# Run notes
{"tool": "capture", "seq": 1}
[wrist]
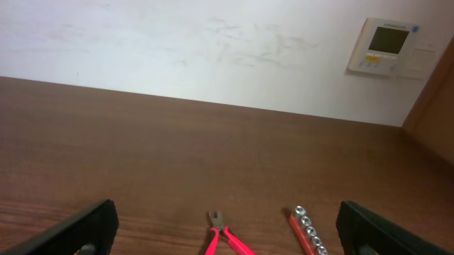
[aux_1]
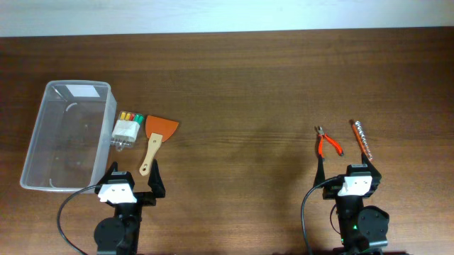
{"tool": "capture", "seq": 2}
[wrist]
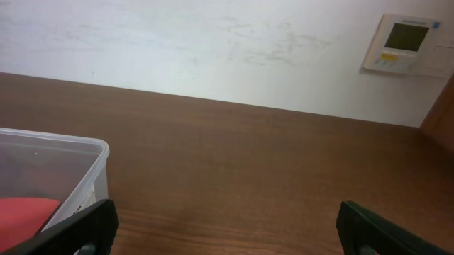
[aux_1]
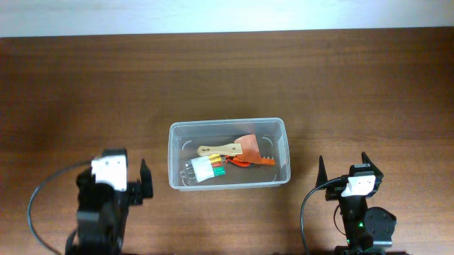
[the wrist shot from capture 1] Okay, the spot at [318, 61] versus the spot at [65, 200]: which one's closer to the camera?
The spot at [65, 200].
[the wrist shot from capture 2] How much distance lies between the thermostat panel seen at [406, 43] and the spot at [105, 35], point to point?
I get 0.734m.
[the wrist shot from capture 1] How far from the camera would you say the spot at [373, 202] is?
Depth: 0.372m.
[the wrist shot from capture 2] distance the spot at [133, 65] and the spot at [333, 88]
0.530m or so.
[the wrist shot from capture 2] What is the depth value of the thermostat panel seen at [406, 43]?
It's roughly 0.549m from the lens.
